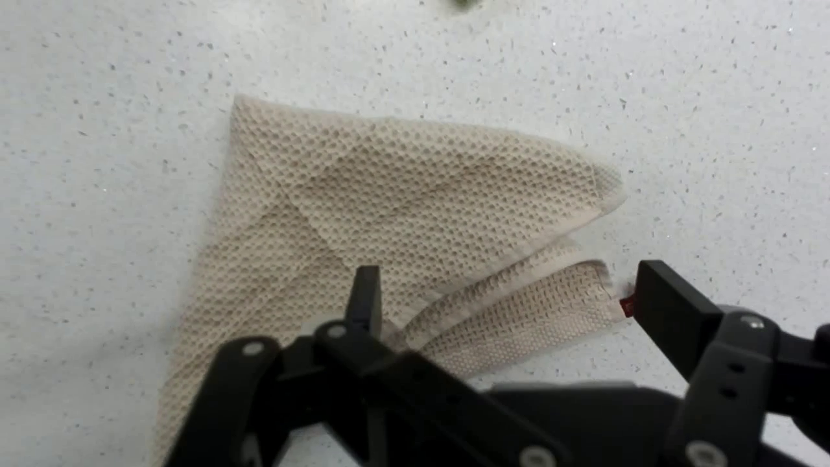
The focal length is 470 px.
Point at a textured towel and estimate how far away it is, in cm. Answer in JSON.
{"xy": [442, 202], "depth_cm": 24.6}
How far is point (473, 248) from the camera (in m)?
0.253
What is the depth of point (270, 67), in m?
0.249
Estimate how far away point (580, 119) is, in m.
0.269
